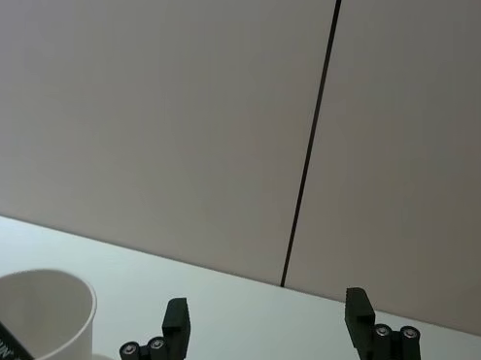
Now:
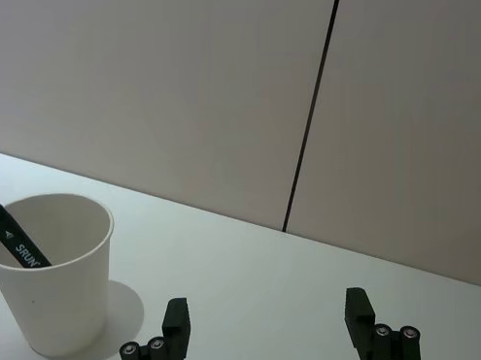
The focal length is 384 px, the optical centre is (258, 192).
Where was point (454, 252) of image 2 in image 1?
[464, 302]
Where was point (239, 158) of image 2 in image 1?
[232, 212]
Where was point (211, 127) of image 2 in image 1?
[202, 181]
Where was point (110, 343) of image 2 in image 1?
out of view
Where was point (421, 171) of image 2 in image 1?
[423, 219]
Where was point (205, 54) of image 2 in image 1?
[193, 109]
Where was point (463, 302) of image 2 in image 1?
[479, 355]
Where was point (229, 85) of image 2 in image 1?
[219, 139]
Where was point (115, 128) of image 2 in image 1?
[102, 185]
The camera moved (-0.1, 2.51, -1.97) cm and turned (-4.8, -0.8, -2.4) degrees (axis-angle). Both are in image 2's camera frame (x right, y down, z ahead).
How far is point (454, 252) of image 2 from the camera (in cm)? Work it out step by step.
In image 1: (464, 302)
Lens distortion: small
Without the rotation = (464, 302) rotated by (4.8, 0.8, 2.4) degrees = (462, 277)
Shift in y = 277 - 252 = 25 px
Pixels from centre = 277 - 192 = 85 px
Depth = (focal length * move down - pixels from centre * move ahead) / shift = (384 * 2.51 - 85 * (-1.97)) / 25 = (963.84 - (-167.45)) / 25 = 1131.29 / 25 = 45.3 cm
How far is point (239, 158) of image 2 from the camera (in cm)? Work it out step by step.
In image 1: (232, 212)
Lens distortion: small
Without the rotation = (232, 212) rotated by (4.8, 0.8, 2.4) degrees = (237, 179)
Shift in y = 179 - 158 = 21 px
Pixels from centre = 179 - 192 = -13 px
Depth = (focal length * move down - pixels from centre * move ahead) / shift = (384 * 2.51 - (-13) * (-1.97)) / 21 = (963.84 - 25.61) / 21 = 938.23 / 21 = 44.7 cm
